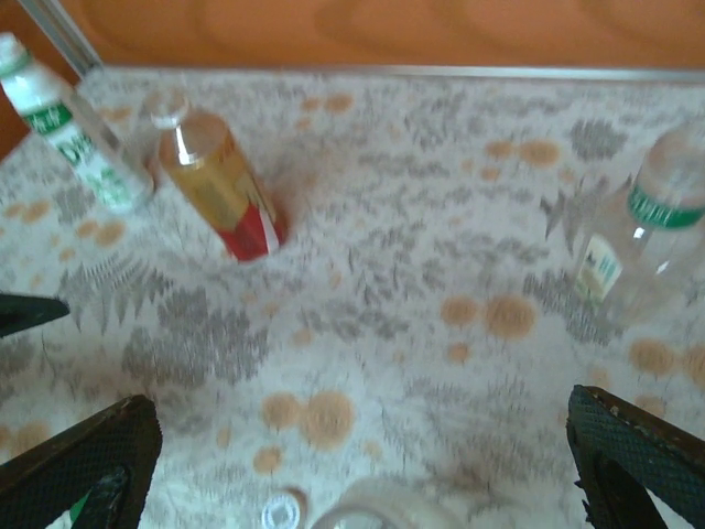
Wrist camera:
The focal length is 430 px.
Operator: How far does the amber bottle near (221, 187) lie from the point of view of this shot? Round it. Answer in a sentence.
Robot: Along the camera's viewing axis, the amber bottle near (221, 187) is 36cm out.
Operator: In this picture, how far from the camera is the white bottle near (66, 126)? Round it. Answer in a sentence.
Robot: Relative to the camera, the white bottle near (66, 126) sits at a depth of 43cm.
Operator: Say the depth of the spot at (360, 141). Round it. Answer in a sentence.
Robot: The estimated depth of the spot at (360, 141) from the camera is 52cm.
